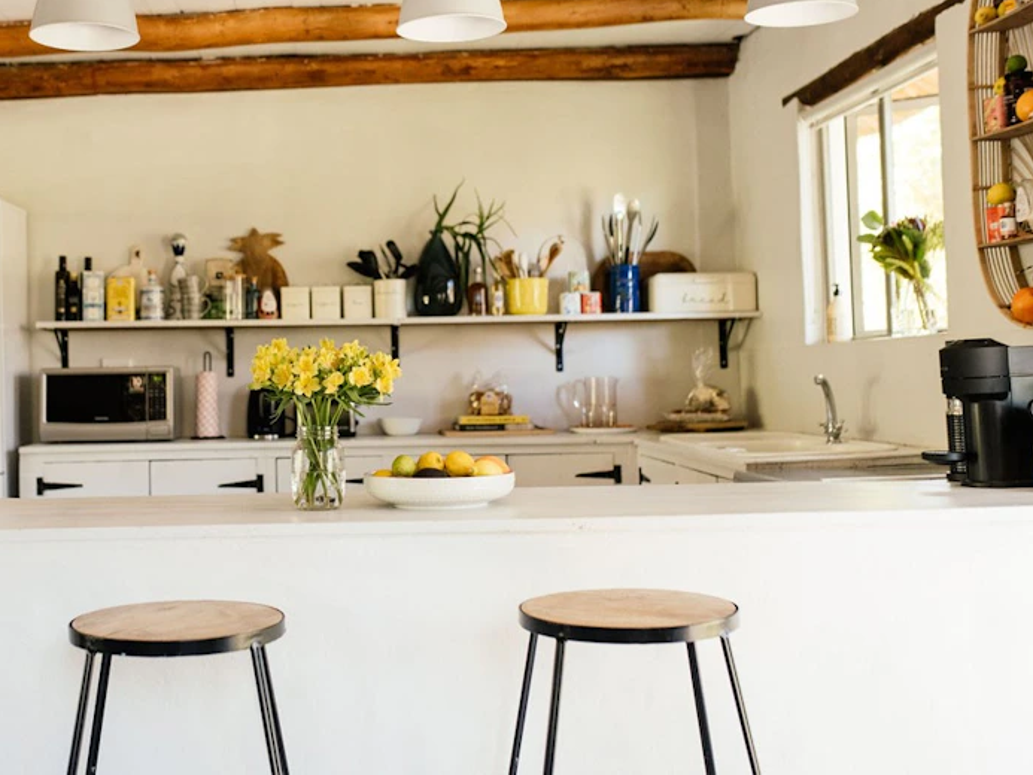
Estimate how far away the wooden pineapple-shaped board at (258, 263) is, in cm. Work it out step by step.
Endpoints: (277, 232), (277, 299)
Physical span ~ 28.0 cm
Apparent span = 299 - 232 = 67 px
Focal length ~ 1210 px
Distance = focal length * physical span / apparent span = 1210 * 28.0 / 67 = 505.7 cm
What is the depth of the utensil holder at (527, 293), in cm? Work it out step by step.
Endpoints: (505, 296), (548, 296)
Physical span ~ 17.5 cm
Apparent span = 548 - 505 = 43 px
Distance = focal length * physical span / apparent span = 1210 * 17.5 / 43 = 492.4 cm
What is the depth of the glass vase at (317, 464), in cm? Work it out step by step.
Endpoints: (318, 427), (317, 509)
Physical span ~ 16.6 cm
Apparent span = sqrt((318 - 317)**2 + (509 - 427)**2) = 82 px
Distance = focal length * physical span / apparent span = 1210 * 16.6 / 82 = 245.0 cm
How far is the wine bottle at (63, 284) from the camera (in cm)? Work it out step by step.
Endpoints: (62, 255), (62, 320)
Physical span ~ 27.0 cm
Apparent span = 320 - 255 = 65 px
Distance = focal length * physical span / apparent span = 1210 * 27.0 / 65 = 502.6 cm
